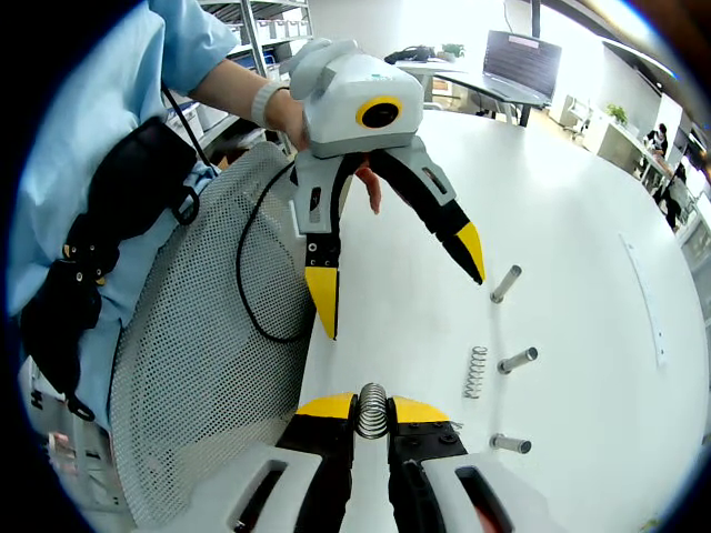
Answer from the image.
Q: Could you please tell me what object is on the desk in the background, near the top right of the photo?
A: A laptop
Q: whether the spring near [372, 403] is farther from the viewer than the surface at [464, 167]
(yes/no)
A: No.
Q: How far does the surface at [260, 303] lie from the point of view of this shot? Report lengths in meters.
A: 0.240 metres.
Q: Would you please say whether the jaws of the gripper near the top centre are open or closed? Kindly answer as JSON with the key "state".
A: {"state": "open"}
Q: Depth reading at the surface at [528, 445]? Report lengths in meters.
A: 0.115 metres.
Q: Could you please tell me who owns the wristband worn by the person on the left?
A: Sorry, the photo can't show that.
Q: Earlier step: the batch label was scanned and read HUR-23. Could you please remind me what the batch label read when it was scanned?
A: HUR-23
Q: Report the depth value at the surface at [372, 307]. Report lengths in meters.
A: 0.254 metres.
